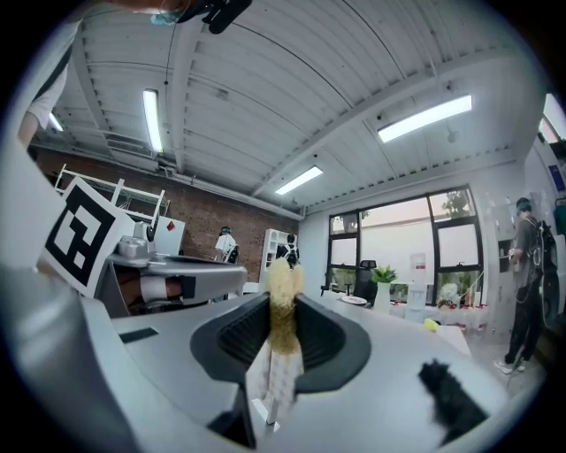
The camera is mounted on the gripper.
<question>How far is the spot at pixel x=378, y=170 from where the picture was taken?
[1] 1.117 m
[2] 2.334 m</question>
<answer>[2]</answer>
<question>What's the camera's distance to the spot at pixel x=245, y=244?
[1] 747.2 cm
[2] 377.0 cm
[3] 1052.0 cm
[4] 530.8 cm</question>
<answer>[2]</answer>
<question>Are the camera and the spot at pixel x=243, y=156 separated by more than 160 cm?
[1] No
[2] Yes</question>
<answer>[2]</answer>
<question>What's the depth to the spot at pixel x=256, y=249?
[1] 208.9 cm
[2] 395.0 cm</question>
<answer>[2]</answer>
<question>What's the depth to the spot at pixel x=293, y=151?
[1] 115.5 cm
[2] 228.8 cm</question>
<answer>[2]</answer>
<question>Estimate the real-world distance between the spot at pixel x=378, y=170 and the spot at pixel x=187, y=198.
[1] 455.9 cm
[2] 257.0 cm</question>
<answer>[1]</answer>
